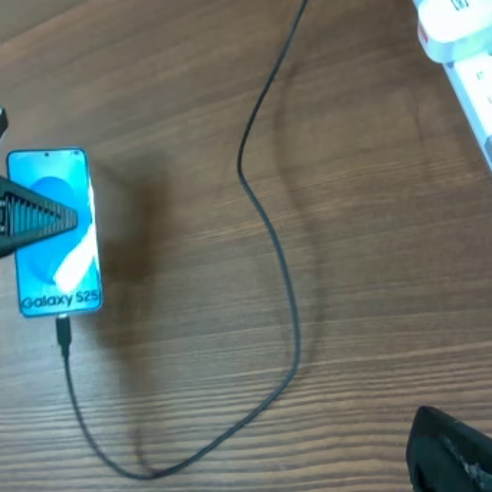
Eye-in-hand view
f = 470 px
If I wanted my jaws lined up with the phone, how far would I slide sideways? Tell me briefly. Approximately 104 millimeters left.
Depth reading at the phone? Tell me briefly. 383 millimeters from the camera.
